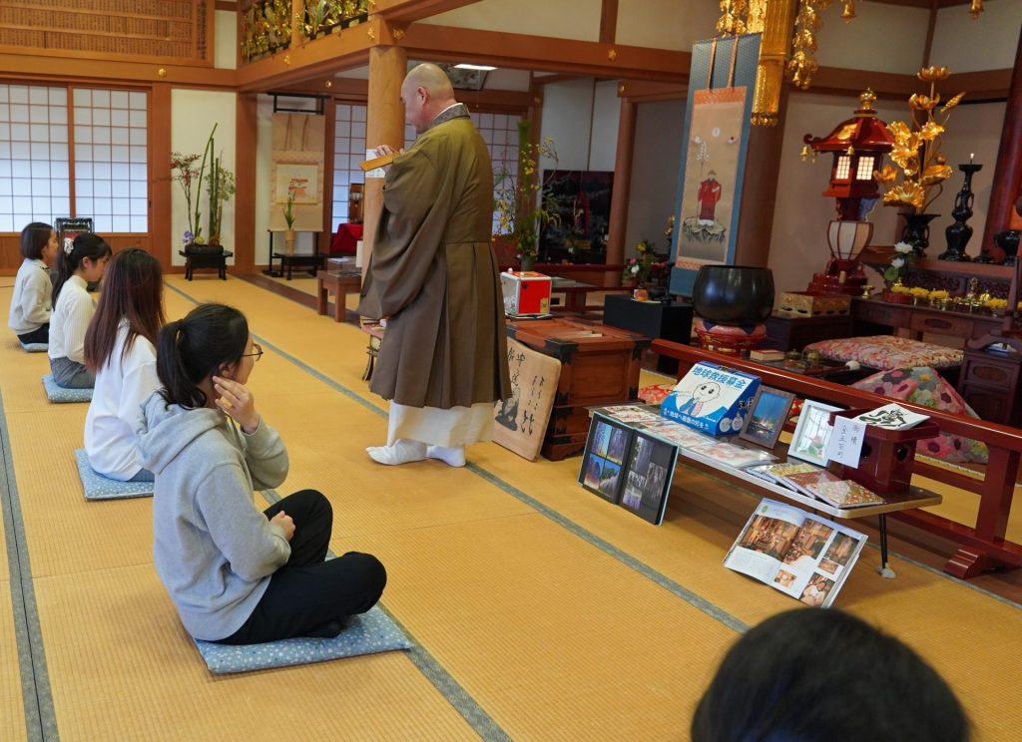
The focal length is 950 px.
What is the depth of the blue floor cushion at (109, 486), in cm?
342.4
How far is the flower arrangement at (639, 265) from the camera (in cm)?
809.4
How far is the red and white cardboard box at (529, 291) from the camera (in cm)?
468.8
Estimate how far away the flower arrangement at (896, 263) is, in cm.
670.3
